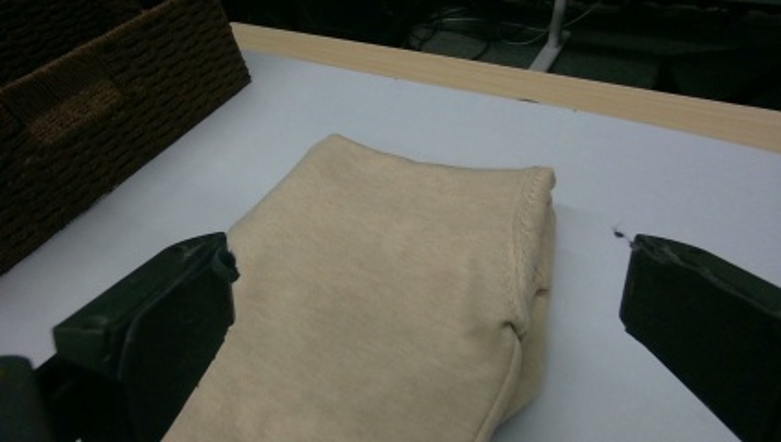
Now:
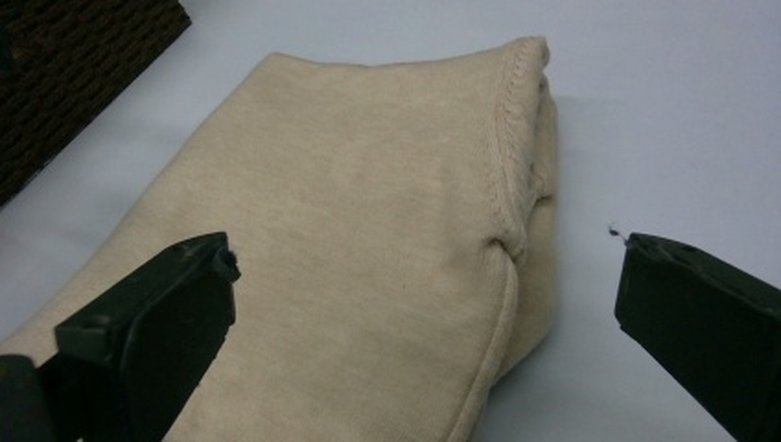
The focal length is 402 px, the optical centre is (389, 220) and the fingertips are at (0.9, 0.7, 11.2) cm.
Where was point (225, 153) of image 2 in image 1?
[298, 218]
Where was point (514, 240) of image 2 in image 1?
[521, 324]
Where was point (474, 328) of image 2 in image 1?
[486, 384]
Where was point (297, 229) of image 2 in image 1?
[354, 289]
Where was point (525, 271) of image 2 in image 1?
[526, 346]
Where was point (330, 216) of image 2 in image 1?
[380, 283]
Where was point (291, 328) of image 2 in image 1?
[345, 367]
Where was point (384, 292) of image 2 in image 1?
[419, 348]
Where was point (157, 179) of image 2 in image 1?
[239, 229]
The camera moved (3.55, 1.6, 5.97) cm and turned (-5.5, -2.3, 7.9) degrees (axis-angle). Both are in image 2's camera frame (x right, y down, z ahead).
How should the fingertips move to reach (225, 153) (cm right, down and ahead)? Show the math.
Match in image 1: (298, 218)
Lens distortion: small
With the camera's turn undone = (298, 218) rotated by (5.5, 2.3, -7.9) degrees = (312, 191)
Shift in x = 312 − 225 = 87 px
Pixels from centre = 312 − 389 = -77 px
Depth = (focal length × move right − pixels from centre × move ahead) ÷ shift = (402 × 3.55 − (-77) × 5.97) ÷ 87 = (1427.1 − (-459.69)) ÷ 87 = 1886.79 ÷ 87 = 21.7 cm
Right of the camera = (x − centre x) × depth ÷ focal length = (225 − 389) × 21.7 ÷ 402 = -8.9 cm
Down from the camera = (y − centre y) × depth ÷ focal length = (153 − 220) × 21.7 ÷ 402 = -3.6 cm
Offset = (right, down, depth) − fingertips = (-8.9, -3.6, 21.7) − (0.9, 0.7, 11.2) = (-9.8, -4.3, 10.5) cm
Between the fingers? no
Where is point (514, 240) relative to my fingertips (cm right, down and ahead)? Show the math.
Match in image 1: (521, 324)
Lens distortion: small
With the camera's turn undone = (521, 324) rotated by (5.5, 2.3, -7.9) degrees = (547, 265)
Shift in x = 547 − 514 = 33 px
Pixels from centre = 547 − 389 = 158 px
Depth = (focal length × move right − pixels from centre × move ahead) ÷ shift = (402 × 3.55 − 158 × 5.97) ÷ 33 = (1427.1 − 943.26) ÷ 33 = 483.84 ÷ 33 = 14.7 cm
Right of the camera = (x − centre x) × depth ÷ focal length = (514 − 389) × 14.7 ÷ 402 = 4.6 cm
Down from the camera = (y − centre y) × depth ÷ focal length = (240 − 220) × 14.7 ÷ 402 = 0.7 cm
Offset = (right, down, depth) − fingertips = (4.6, 0.7, 14.7) − (0.9, 0.7, 11.2) = (3.7, 0.0, 3.5) cm
Between the fingers? no
